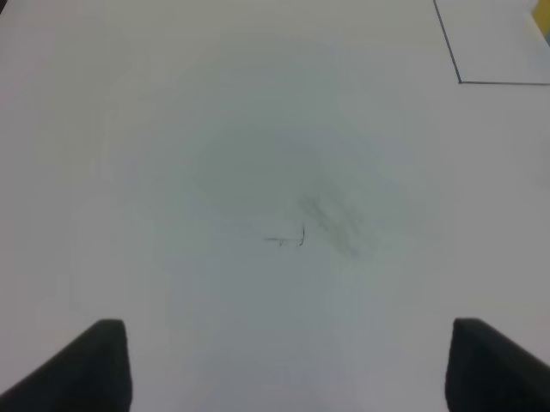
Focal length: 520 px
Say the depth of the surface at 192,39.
Roughly 52.3 cm.

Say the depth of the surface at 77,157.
Roughly 43.7 cm.

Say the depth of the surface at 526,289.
Roughly 38.2 cm.

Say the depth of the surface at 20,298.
Roughly 36.8 cm.

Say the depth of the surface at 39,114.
Roughly 46.3 cm.

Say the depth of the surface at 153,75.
Roughly 49.3 cm.

